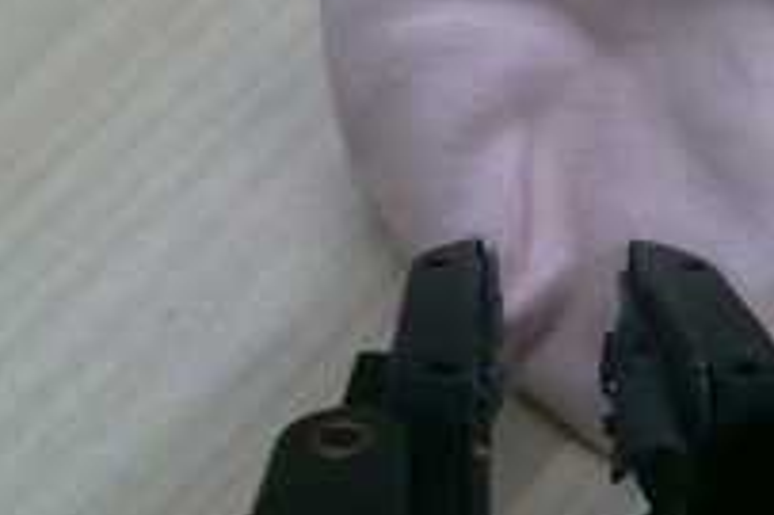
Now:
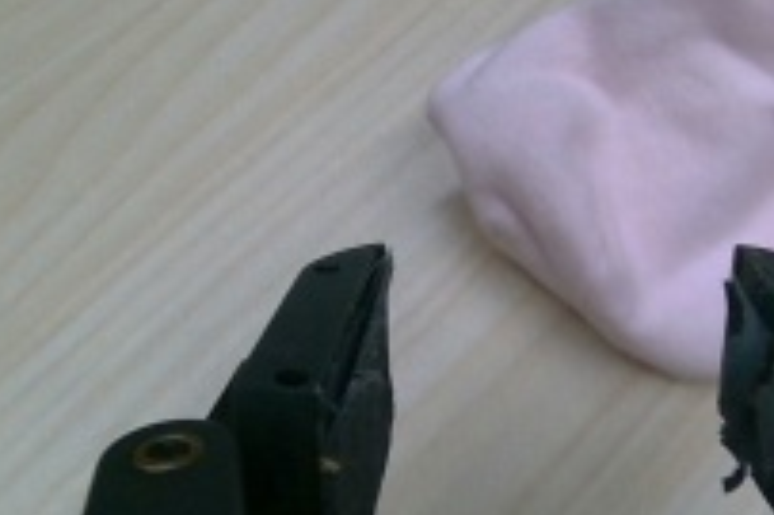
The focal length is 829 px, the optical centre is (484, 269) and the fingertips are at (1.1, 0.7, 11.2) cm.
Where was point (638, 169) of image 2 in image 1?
[599, 168]
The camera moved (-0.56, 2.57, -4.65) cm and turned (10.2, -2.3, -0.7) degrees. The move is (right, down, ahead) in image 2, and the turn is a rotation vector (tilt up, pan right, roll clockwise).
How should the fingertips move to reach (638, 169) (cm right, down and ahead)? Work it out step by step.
Match in image 1: (599, 168)
Lens distortion: small
Corrected for the turn = (599, 168) rotated by (-10.2, 2.3, 0.7) degrees = (633, 318)
Disparity in y = 318 − 169 = 149 px
Pixels from centre = 318 − 269 = 49 px
Depth = (focal length × move down − pixels from centre × move ahead) / disparity = (829 × 2.57 − 49 × (-4.65)) / 149 = (2130.53 − (-227.85)) / 149 = 2358.38 / 149 = 15.8 cm
Right of the camera = (x − centre x) × depth / focal length = (638 − 484) × 15.8 / 829 = 2.9 cm
Down from the camera = (y − centre y) × depth / focal length = (169 − 269) × 15.8 / 829 = -1.9 cm
From the fingertips = (right, down, depth) − fingertips = (2.9, -1.9, 15.8) − (1.1, 0.7, 11.2) = (1.8, -2.6, 4.6) cm
Would the fingertips close on that exact spot? no
